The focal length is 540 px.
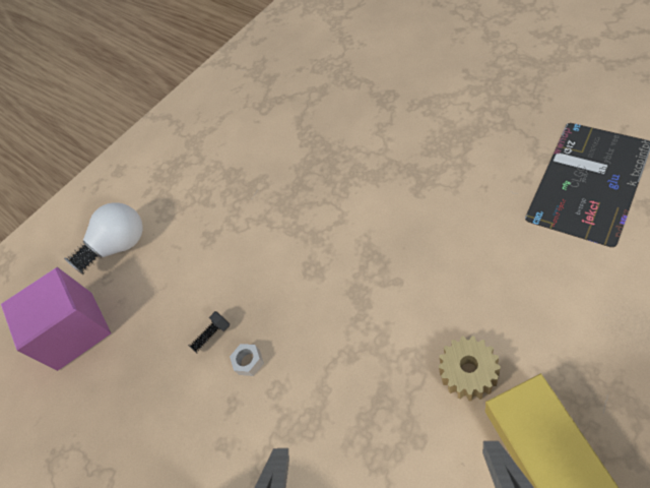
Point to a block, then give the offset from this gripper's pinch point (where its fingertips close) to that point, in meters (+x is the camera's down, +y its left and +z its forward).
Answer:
(545, 438), offset (0.031, -0.084, 0.091)

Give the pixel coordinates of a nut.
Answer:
[241, 355]

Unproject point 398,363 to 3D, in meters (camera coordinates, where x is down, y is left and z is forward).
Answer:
(0.066, -0.041, 0.298)

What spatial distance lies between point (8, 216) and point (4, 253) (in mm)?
1145

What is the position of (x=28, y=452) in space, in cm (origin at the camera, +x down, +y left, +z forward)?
(12.2, 17.2, 32.3)

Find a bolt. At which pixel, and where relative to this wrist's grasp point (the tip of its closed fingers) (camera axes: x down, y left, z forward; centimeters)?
[210, 330], offset (-0.6, 8.6, 17.6)

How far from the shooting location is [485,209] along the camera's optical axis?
33.7cm

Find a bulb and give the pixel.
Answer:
(107, 235)

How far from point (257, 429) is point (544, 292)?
17.8 cm

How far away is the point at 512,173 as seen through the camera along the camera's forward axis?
0.347 metres

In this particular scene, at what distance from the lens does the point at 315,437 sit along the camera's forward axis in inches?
11.34

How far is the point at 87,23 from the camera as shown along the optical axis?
5.947 ft

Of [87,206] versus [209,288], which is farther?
[87,206]

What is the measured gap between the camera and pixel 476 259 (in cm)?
32.0

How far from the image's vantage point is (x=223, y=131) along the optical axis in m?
0.430

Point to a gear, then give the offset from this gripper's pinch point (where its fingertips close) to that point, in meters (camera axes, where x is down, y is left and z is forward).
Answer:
(470, 356), offset (0.001, -0.059, 0.128)

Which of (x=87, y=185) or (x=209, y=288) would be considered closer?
(x=209, y=288)

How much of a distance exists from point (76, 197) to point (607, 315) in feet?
1.251

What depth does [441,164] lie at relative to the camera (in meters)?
0.364

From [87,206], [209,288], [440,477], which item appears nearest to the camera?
[440,477]

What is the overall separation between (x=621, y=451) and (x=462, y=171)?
18.9 centimetres

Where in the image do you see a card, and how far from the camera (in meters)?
[589, 184], 0.328 meters

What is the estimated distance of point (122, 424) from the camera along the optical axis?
1.044ft
